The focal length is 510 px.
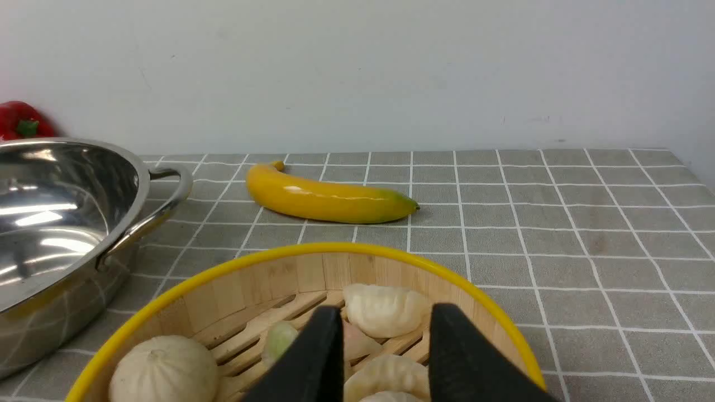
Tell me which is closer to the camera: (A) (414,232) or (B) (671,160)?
(A) (414,232)

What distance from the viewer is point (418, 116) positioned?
542 mm

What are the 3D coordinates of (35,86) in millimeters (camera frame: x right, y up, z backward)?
(-364, 135, -556)

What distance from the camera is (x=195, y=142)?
582 millimetres

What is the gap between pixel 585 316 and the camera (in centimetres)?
33.6

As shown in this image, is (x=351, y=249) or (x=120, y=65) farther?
(x=120, y=65)

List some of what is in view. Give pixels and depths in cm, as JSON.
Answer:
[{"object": "dumplings", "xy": [382, 310], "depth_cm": 30.2}, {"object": "steamer", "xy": [268, 279], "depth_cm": 33.0}, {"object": "bun", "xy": [161, 368], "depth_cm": 24.6}]

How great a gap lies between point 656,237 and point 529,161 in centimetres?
15.3

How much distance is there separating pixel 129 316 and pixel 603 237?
36.2 cm

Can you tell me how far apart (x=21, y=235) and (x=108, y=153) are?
0.100m

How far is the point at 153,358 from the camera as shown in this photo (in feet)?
0.816

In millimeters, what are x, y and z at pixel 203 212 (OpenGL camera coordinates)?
(-151, -2, -463)

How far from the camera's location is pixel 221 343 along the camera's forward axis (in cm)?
31.5

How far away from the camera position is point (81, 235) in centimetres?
42.7

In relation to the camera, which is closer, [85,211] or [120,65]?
[85,211]

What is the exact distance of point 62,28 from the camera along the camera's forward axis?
516mm

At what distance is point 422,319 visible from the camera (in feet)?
1.013

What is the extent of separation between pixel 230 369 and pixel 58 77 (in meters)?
0.428
